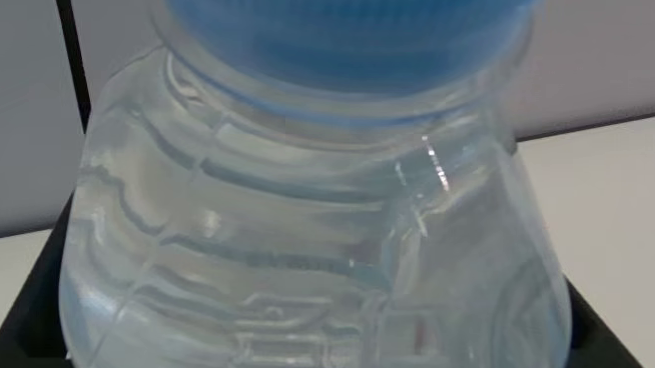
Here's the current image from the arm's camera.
point 636,175 distance from lens: 11.5 inches.
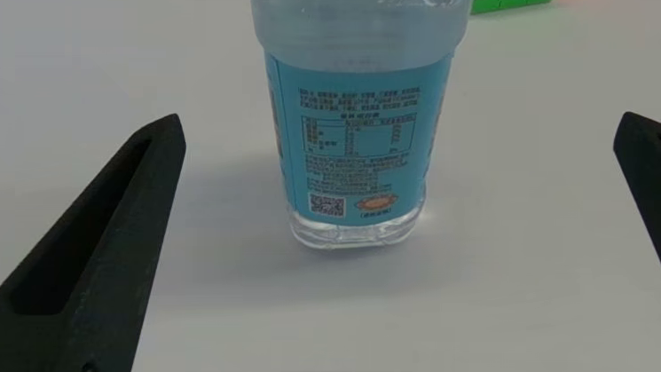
point 259,308 distance from lens: 8.9 inches.
